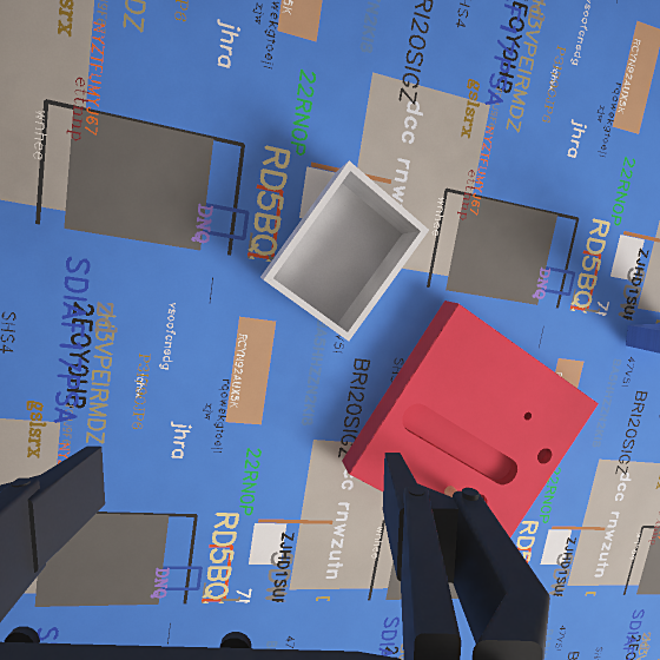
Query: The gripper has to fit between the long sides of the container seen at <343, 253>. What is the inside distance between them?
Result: 1.9 in
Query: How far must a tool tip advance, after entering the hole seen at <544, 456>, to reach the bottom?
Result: 0.2 in
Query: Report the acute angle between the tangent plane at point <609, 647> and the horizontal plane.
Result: 0 deg
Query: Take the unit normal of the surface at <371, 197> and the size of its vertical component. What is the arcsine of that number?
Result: 1 deg
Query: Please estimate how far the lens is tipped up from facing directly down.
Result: 15 deg
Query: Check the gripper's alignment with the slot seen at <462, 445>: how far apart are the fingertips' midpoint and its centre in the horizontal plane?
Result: 5.4 in
